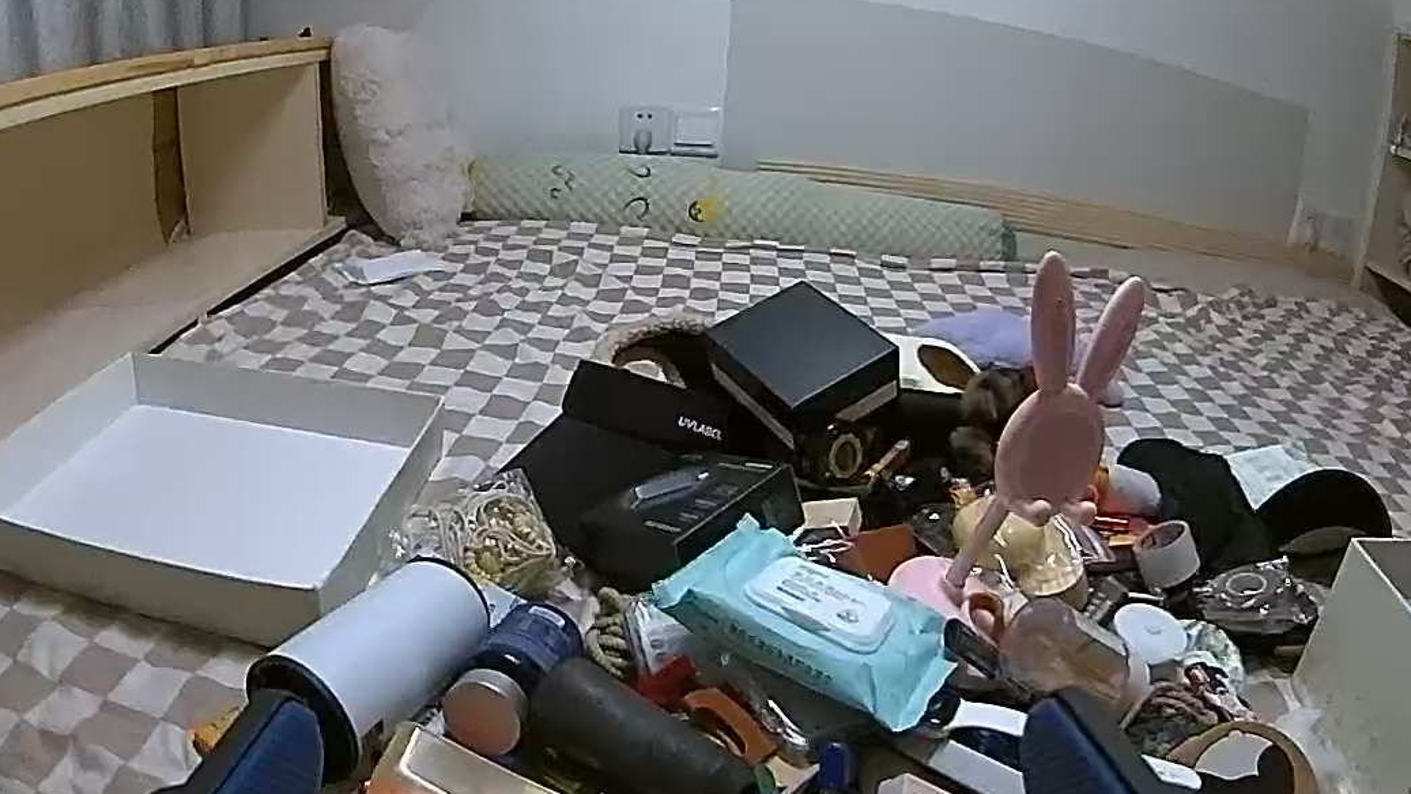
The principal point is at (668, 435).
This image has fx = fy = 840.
<question>Camera-frame coordinates of the blue wipes pack (x right, y down, z forward), in cm?</question>
<answer>(8.0, 8.2, 38.1)</answer>
